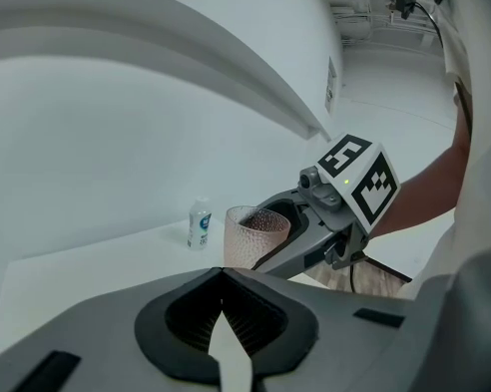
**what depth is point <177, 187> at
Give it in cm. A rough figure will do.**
56 cm.

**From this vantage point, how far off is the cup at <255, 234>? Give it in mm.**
148 mm.

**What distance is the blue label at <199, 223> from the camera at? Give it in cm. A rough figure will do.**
42 cm.

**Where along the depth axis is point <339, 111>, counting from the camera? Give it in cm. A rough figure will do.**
188 cm.

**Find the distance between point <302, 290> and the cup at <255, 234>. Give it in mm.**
79 mm.

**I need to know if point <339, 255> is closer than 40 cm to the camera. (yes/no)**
Yes.

